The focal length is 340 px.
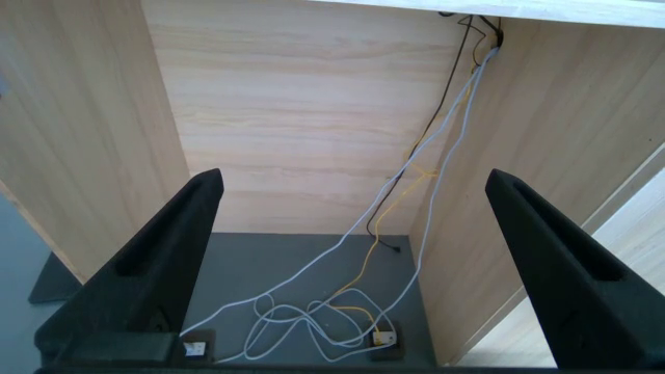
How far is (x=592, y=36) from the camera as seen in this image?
0.52 metres

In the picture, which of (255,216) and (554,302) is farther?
(255,216)

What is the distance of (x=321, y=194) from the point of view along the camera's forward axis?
1100 mm

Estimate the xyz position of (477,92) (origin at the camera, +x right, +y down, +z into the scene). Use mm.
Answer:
(334, -245, 815)

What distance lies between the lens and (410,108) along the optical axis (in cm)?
88.6

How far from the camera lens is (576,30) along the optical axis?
1.809ft

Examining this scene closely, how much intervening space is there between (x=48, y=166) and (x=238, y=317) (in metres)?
0.71

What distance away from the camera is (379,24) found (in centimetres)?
74.2

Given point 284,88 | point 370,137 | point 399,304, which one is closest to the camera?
point 284,88

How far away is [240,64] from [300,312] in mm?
703

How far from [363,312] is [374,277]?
0.393ft

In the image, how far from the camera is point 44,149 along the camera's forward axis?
1.412 ft

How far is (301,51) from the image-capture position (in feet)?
2.54

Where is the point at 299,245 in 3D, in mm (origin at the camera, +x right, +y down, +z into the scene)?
(-112, 160, 1195)

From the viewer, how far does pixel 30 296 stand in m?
1.01

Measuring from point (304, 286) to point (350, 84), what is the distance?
0.62 meters

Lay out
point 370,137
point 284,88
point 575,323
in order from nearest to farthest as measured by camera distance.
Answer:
point 575,323 < point 284,88 < point 370,137

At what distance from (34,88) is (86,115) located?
0.359ft

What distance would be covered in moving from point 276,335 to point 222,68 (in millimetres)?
727

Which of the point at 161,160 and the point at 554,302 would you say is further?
the point at 161,160

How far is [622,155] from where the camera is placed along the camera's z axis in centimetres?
46.8

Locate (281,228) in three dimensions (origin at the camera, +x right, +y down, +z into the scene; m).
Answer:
(-0.177, 0.101, 1.206)
